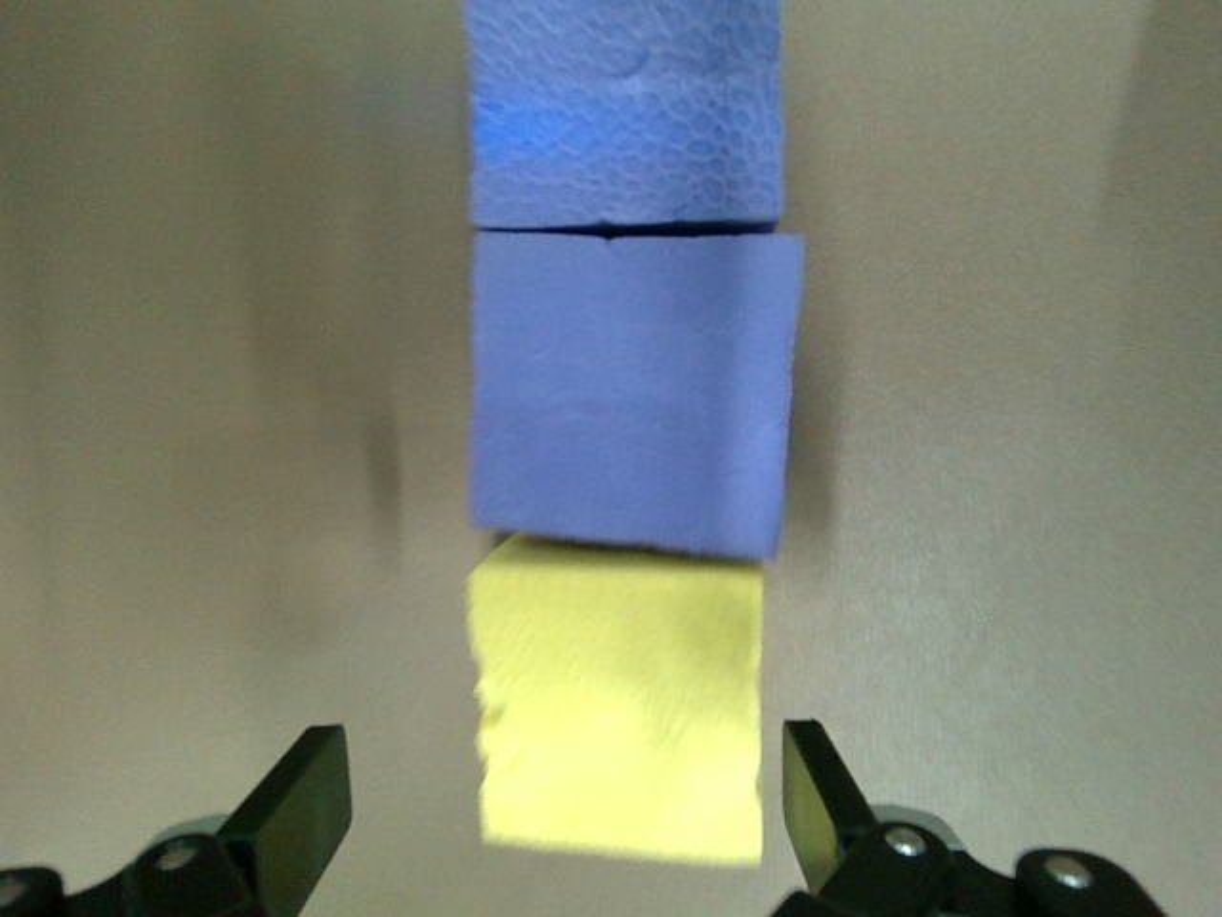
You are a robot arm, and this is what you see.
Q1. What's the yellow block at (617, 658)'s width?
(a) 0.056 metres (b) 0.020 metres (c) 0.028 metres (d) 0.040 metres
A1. (a) 0.056 metres

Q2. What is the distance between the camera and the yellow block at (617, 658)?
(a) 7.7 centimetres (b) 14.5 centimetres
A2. (b) 14.5 centimetres

